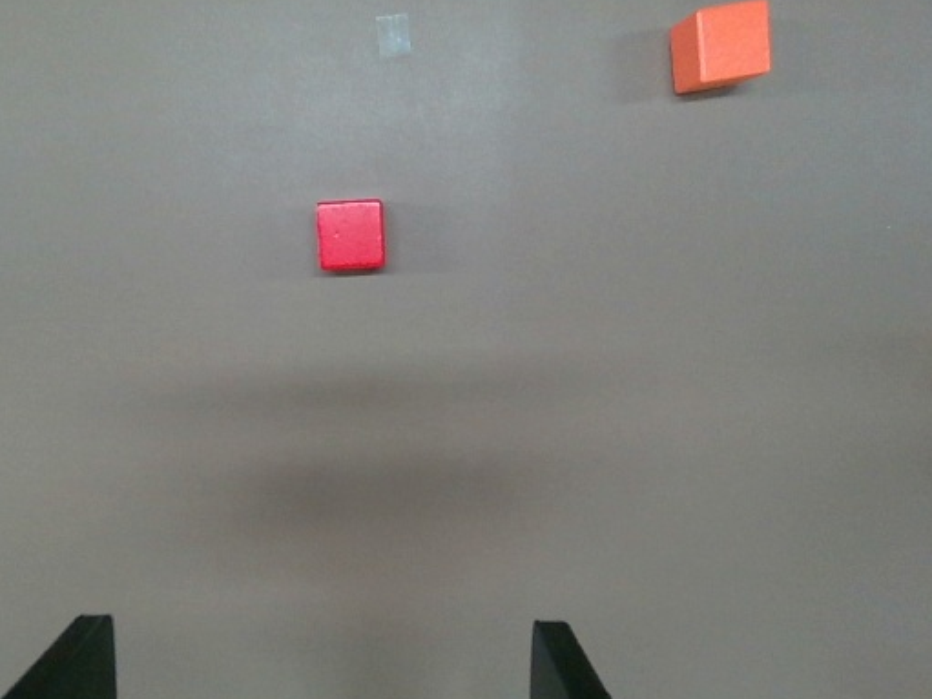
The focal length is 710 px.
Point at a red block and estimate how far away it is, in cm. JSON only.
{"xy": [721, 46], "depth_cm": 49.5}
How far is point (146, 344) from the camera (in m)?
0.59
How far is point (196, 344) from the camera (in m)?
0.59
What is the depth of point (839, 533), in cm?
61.8
